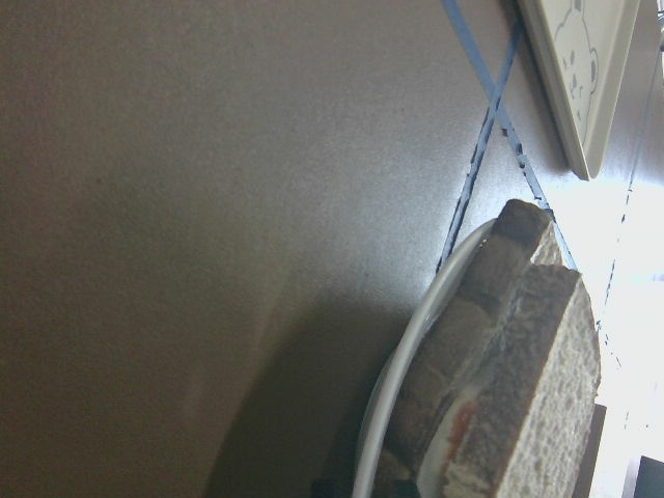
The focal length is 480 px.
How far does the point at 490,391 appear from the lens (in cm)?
14.9

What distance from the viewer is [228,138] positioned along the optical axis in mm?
121

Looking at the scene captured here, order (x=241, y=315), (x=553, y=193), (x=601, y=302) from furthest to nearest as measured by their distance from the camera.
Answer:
1. (x=601, y=302)
2. (x=553, y=193)
3. (x=241, y=315)

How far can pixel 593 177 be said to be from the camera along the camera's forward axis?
1.231 feet

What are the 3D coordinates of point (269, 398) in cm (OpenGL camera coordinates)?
(-1.9, -4.3, -14.2)

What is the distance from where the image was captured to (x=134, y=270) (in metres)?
0.105

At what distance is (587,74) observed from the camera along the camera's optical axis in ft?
1.216

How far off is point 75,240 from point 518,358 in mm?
128

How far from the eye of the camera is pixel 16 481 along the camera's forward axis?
0.091m

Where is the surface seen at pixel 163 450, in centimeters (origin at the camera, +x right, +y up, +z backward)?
(-4.1, -4.8, -11.6)

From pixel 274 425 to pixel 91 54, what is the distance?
0.109 meters

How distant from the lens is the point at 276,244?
137 millimetres

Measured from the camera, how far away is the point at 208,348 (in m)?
0.123

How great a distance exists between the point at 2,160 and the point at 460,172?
182 millimetres

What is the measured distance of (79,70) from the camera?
92mm

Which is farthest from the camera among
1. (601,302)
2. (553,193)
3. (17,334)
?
(601,302)

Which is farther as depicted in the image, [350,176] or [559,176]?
[559,176]

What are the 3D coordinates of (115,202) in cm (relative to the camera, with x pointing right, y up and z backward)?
(-4.5, 1.0, -10.1)

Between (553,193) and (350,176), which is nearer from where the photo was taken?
(350,176)

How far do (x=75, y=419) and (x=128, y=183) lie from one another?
5.0cm

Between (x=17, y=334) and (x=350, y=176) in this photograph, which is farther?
(x=350, y=176)

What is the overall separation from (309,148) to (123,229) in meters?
0.061

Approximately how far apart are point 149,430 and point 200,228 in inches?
1.92
